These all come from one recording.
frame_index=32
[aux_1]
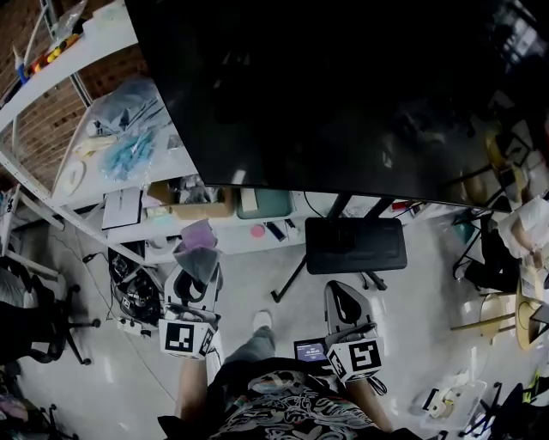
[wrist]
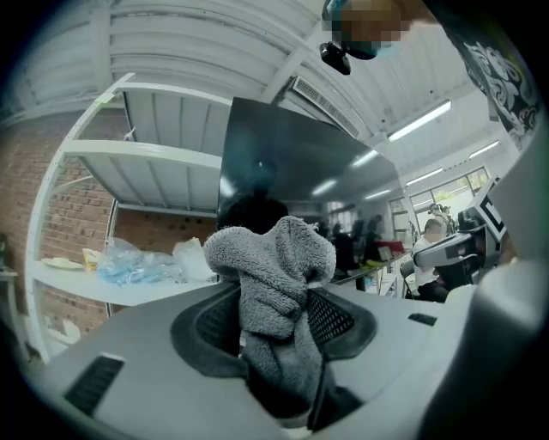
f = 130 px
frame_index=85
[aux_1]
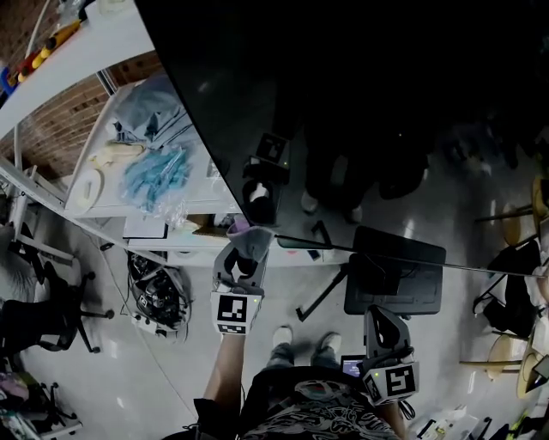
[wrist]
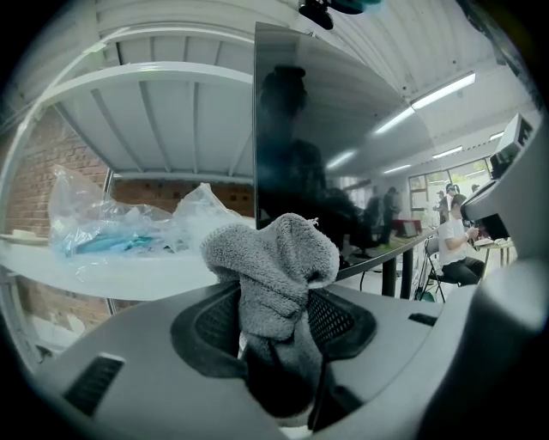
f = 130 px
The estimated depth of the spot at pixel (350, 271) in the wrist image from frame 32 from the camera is 44 cm.
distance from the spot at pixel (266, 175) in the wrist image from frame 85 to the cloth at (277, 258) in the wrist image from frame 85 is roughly 8 cm
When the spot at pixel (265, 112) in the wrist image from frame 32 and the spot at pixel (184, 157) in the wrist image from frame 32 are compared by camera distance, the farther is the spot at pixel (265, 112) in the wrist image from frame 32.
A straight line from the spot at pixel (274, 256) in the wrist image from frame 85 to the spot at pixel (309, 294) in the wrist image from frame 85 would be 4 cm long.
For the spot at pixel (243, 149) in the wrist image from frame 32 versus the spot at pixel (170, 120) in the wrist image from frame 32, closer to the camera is the spot at pixel (243, 149) in the wrist image from frame 32.
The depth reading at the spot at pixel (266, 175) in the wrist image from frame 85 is 13 cm.
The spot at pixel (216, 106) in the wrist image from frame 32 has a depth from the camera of 53 cm.
